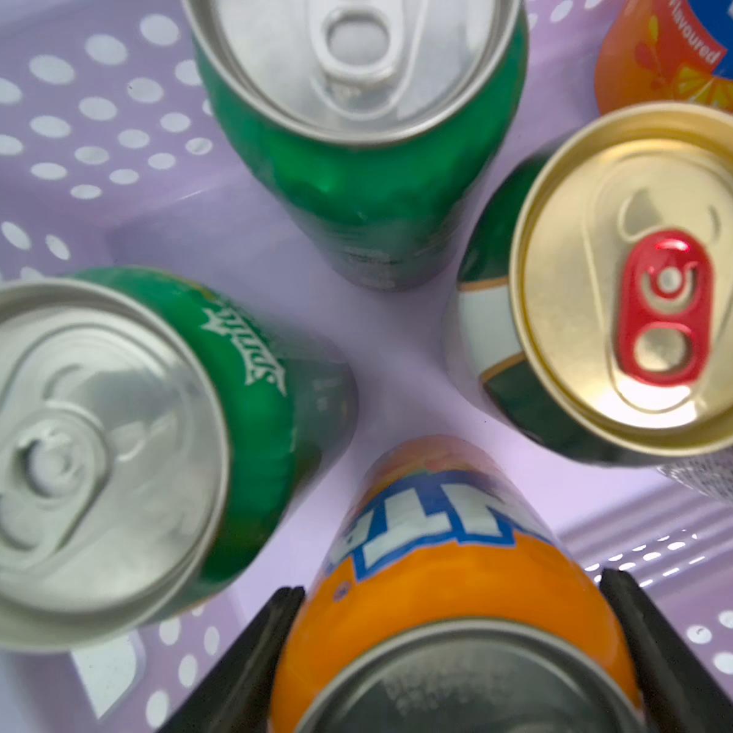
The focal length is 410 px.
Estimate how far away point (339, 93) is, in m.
0.06
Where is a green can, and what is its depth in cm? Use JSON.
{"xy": [103, 426], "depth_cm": 6.4}
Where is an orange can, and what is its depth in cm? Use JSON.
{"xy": [453, 630], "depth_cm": 5.7}
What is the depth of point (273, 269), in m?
0.17
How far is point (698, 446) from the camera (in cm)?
6.8
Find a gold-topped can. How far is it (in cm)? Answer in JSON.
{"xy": [641, 306], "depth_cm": 6.8}
